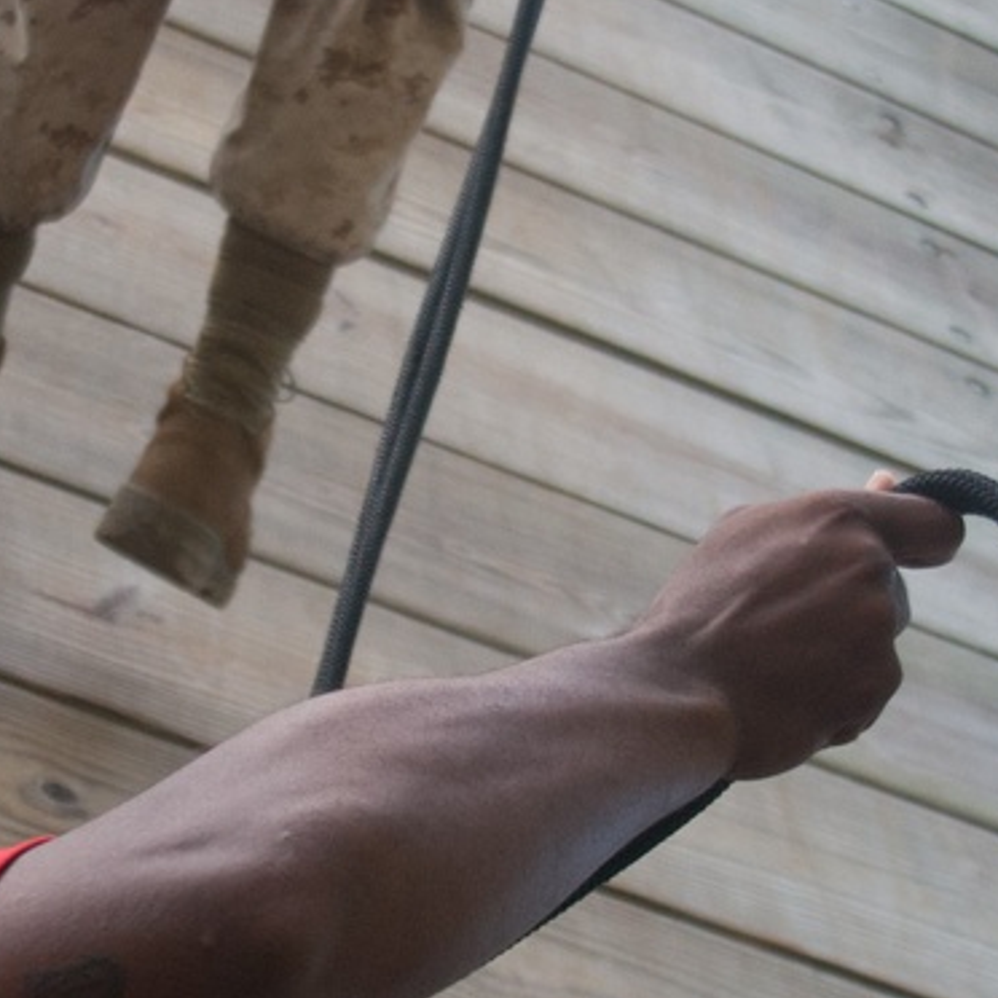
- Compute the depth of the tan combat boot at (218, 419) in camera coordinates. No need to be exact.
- 2.7 m.
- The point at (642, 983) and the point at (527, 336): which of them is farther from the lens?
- The point at (527, 336).
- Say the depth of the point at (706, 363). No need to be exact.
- 3.4 m.
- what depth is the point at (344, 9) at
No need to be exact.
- 2.6 m.
